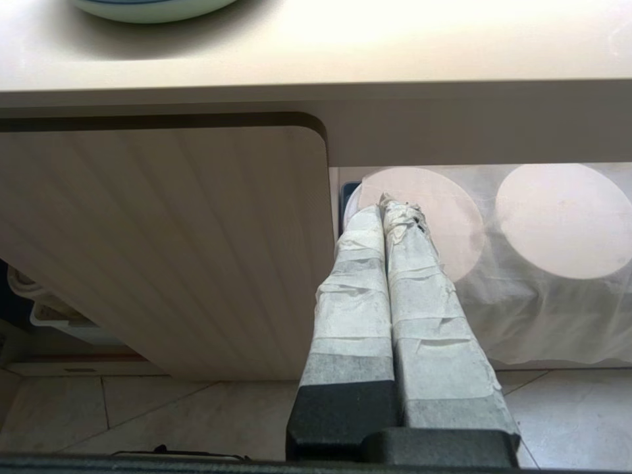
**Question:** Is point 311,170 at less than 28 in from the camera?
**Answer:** Yes.

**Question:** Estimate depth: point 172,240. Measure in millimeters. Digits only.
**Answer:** 472

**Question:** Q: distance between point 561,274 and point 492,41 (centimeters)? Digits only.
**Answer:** 47.6

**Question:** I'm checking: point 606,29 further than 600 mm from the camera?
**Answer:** No.

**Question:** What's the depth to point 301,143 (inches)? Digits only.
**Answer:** 13.1

